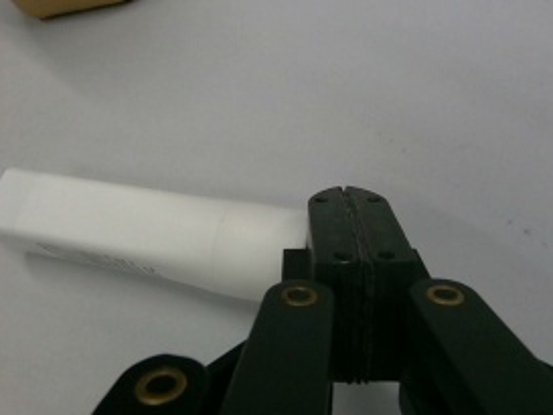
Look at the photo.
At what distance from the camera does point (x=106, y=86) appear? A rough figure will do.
16 centimetres.
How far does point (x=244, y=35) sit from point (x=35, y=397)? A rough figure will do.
13 centimetres.
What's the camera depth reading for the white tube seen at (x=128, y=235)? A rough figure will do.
11 centimetres.
